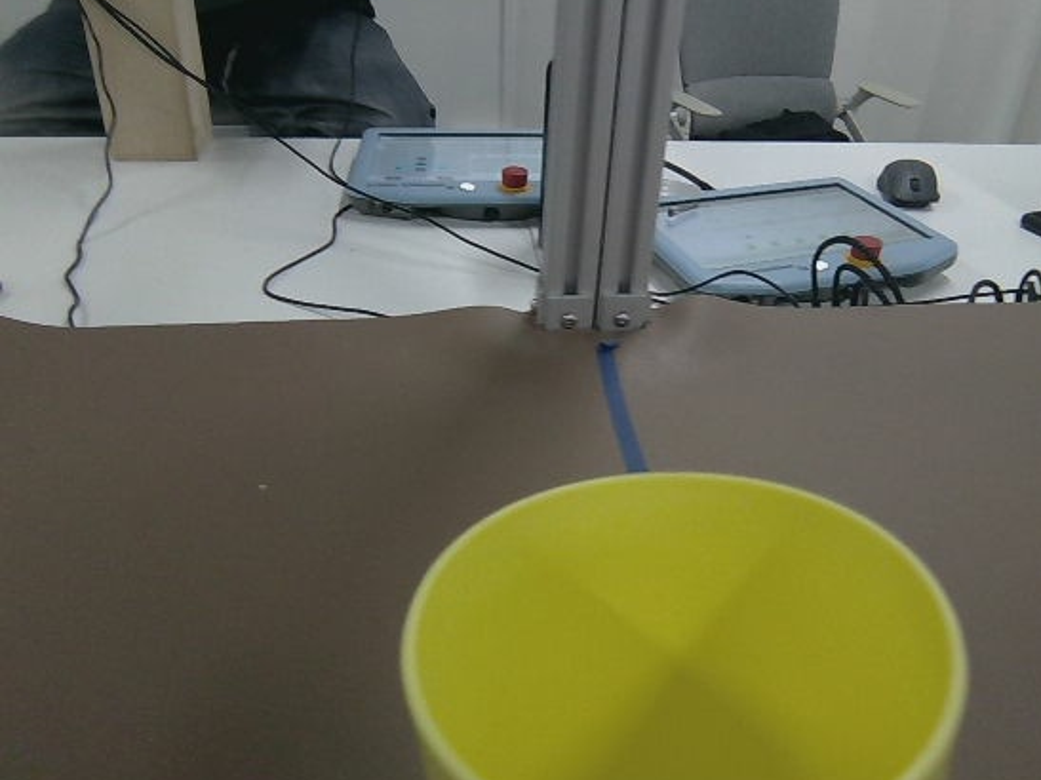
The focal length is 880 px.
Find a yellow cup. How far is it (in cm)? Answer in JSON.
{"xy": [640, 645], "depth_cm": 15.7}
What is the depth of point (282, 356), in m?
0.49
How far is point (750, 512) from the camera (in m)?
0.16
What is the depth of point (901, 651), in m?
0.13
